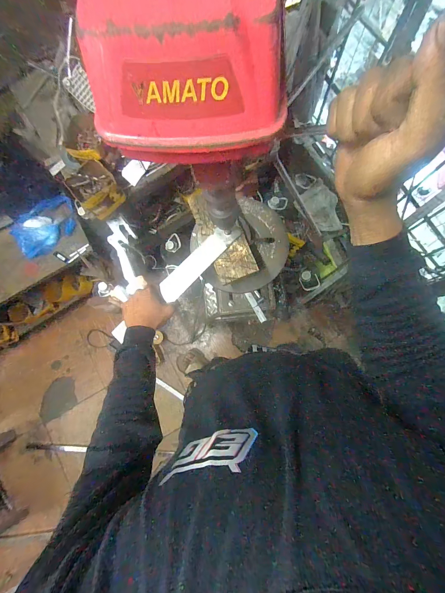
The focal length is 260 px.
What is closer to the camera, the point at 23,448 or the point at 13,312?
the point at 13,312

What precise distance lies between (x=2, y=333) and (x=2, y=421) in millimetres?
648

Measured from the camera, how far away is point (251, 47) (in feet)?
0.556

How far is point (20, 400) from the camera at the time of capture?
1658 millimetres

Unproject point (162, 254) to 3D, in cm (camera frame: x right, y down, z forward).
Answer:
(-29.2, -20.4, 126.6)

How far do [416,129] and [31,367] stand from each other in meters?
2.045

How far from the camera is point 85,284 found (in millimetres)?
1385

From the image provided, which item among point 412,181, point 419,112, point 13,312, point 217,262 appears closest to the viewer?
point 419,112

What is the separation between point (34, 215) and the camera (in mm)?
1145

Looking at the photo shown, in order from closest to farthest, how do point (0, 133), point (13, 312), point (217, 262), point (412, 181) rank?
point (217, 262)
point (412, 181)
point (0, 133)
point (13, 312)

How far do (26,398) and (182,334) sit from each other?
1127 mm

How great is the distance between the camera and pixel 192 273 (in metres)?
0.599

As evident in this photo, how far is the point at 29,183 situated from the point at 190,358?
1.138 meters

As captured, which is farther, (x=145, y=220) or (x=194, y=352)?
(x=194, y=352)

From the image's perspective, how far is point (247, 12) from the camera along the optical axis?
6.30 inches

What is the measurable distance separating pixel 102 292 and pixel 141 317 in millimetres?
771

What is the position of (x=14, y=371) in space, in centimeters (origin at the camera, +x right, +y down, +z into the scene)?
(-128.9, 46.4, 161.0)

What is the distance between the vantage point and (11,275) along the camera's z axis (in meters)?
1.270

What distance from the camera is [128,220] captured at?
1.123m

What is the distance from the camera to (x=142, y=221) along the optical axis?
3.804 ft

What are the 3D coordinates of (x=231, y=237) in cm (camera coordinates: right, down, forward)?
(2.1, -13.4, 59.1)

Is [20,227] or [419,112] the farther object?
[20,227]

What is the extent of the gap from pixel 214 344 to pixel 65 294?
2.841 feet
